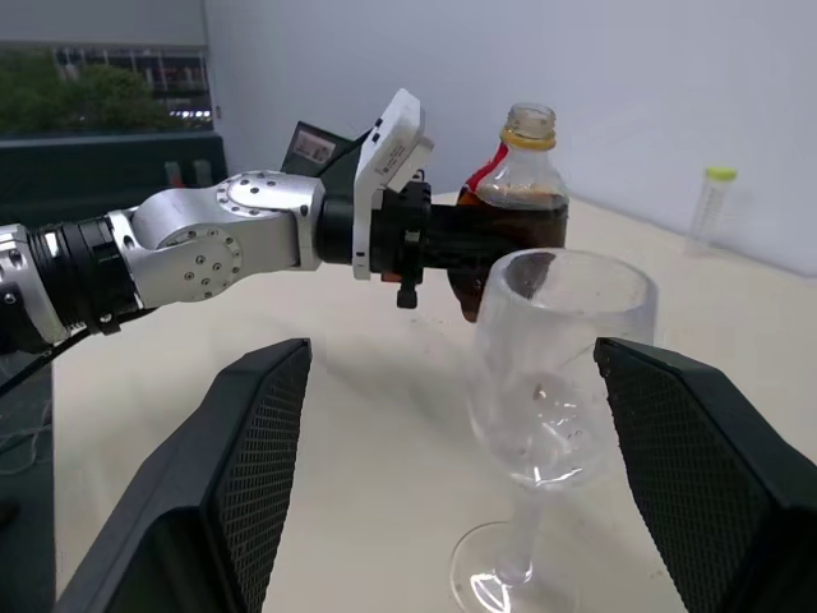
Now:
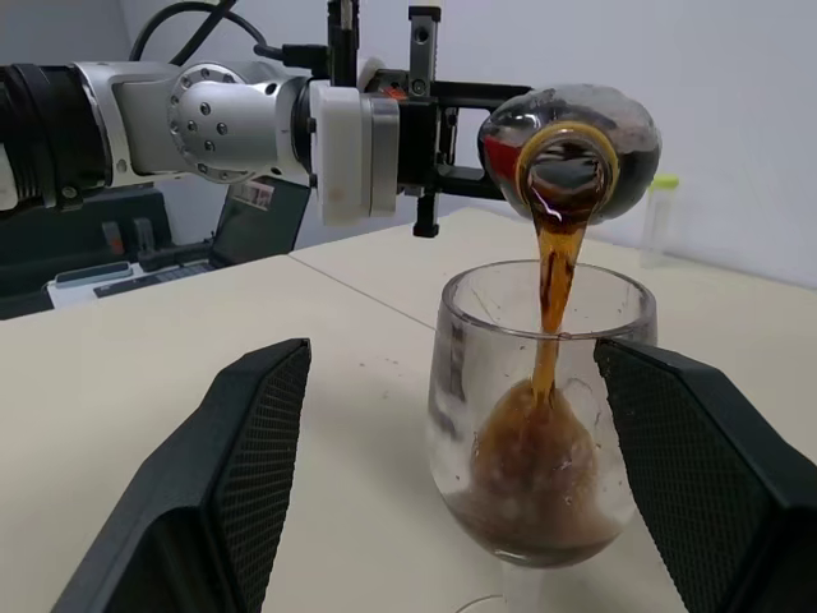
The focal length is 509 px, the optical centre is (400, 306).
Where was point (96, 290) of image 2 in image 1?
hidden
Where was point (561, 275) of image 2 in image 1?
moved
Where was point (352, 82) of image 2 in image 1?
moved
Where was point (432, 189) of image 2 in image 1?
moved
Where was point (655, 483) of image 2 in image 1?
on the gripper
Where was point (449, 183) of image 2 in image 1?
moved
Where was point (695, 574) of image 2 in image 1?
on the gripper
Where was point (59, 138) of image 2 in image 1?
moved
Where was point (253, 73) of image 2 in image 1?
moved
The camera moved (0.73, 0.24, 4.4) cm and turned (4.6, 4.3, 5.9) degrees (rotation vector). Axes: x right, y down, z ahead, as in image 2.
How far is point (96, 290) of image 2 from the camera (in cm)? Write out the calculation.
In image 1: hidden, so can't triangulate
Estimated depth: about 90.1 cm
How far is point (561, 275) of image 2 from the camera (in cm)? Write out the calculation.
In image 1: it moved, so can't triangulate
Estimated depth: about 14.3 cm
